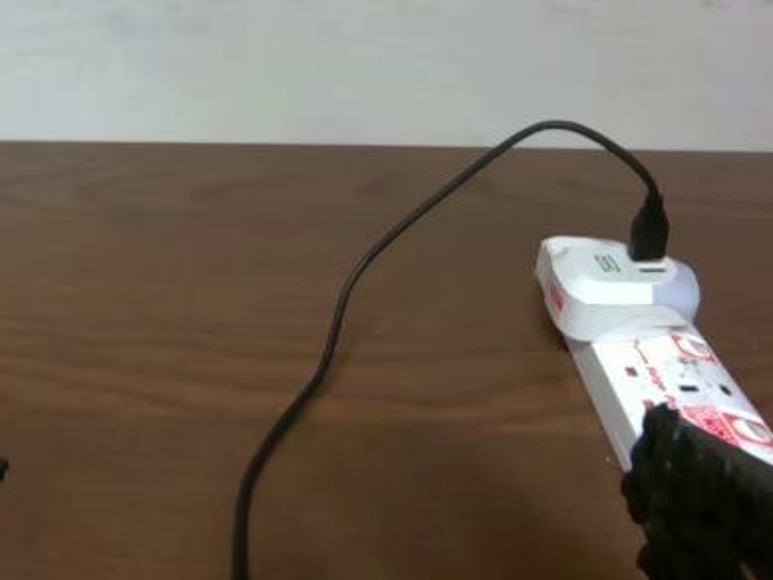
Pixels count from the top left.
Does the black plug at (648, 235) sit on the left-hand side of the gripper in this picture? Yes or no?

no

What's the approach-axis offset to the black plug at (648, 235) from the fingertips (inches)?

It's 9.0 in.

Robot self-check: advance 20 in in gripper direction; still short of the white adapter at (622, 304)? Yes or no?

no

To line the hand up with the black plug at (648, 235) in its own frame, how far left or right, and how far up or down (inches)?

The sideways and vertical offset from the gripper's axis to the black plug at (648, 235) is 7.0 in to the right and 2.4 in down.

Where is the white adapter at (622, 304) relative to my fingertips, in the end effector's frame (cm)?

Shift 16.1 cm to the right, 8.9 cm down and 20.7 cm forward.

